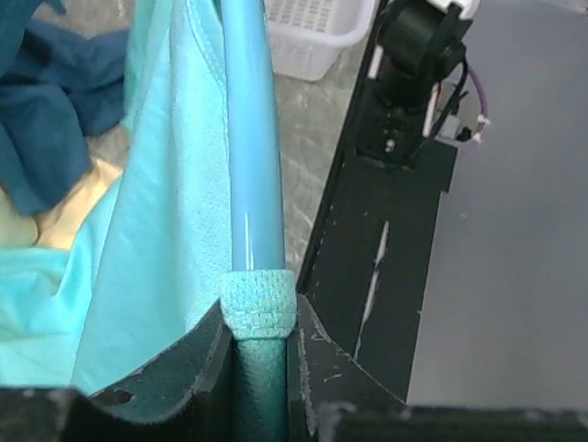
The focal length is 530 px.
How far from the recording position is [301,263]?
0.538m

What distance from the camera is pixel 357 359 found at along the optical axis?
0.494 metres

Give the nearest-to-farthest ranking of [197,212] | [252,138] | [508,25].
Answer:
[252,138]
[197,212]
[508,25]

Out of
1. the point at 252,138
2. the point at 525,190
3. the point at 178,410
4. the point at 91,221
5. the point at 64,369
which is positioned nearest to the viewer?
the point at 178,410

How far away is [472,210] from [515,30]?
1.000 feet

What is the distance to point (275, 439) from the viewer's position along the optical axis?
10.1 cm

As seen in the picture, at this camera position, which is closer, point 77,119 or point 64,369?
point 64,369

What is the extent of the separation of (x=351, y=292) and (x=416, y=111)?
236 millimetres

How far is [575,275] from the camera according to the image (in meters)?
0.563

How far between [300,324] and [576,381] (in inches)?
19.69

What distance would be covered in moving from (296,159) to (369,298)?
17.8cm

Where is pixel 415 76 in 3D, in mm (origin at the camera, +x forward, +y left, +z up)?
(562, -127, 151)

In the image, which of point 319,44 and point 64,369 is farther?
point 319,44

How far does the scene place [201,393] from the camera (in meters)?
0.077

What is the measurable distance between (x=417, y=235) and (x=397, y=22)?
214 mm

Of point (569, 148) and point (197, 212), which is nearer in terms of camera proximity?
point (197, 212)

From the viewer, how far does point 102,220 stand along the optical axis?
1.568ft

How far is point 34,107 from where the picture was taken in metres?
0.511

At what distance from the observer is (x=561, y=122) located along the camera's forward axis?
66.0 centimetres

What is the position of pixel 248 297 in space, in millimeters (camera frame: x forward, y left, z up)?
(109, 9, -16)

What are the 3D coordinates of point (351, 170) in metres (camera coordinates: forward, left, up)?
(0.593, -0.064, 0.056)

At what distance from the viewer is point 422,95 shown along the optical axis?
0.602m

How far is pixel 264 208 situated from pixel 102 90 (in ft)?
1.671
